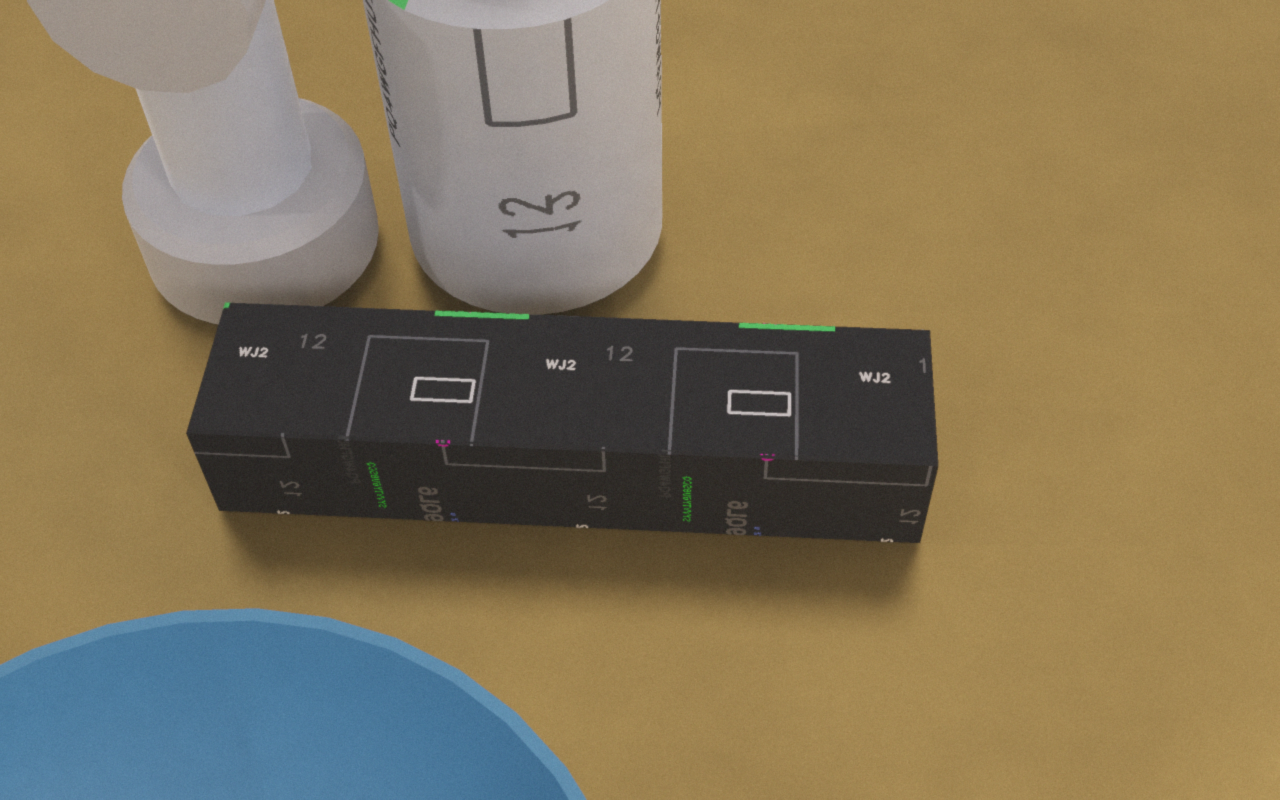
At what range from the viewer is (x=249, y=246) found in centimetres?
43.3

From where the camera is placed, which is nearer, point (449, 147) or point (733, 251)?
point (449, 147)

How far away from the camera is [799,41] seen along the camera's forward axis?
1.751ft

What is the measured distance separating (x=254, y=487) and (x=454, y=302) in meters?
0.089

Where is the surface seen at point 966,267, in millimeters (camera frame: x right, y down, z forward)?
(99, -40, 469)

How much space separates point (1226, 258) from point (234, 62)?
294 millimetres

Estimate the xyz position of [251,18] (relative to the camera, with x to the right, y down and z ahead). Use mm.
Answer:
(-94, -92, 375)

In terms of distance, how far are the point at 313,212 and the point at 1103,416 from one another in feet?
0.754

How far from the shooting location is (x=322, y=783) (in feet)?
1.148

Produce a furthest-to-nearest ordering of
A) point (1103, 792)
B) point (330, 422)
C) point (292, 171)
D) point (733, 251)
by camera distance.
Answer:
1. point (733, 251)
2. point (292, 171)
3. point (330, 422)
4. point (1103, 792)

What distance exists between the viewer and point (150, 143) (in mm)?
458

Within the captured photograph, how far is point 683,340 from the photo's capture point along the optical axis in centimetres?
40.6

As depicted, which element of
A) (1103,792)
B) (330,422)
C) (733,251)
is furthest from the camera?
(733,251)

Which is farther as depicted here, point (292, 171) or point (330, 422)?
point (292, 171)

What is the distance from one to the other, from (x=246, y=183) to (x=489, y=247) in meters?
0.070

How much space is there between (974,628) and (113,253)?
0.281 metres

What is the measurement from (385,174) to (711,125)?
107 mm

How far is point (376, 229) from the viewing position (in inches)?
18.65

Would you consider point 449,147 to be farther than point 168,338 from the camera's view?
No

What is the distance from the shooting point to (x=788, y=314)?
18.09 inches

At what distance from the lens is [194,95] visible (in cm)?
40.3

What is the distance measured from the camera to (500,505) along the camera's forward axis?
408 mm

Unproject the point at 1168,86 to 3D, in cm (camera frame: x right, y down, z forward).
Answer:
(17.6, -10.4, 51.7)
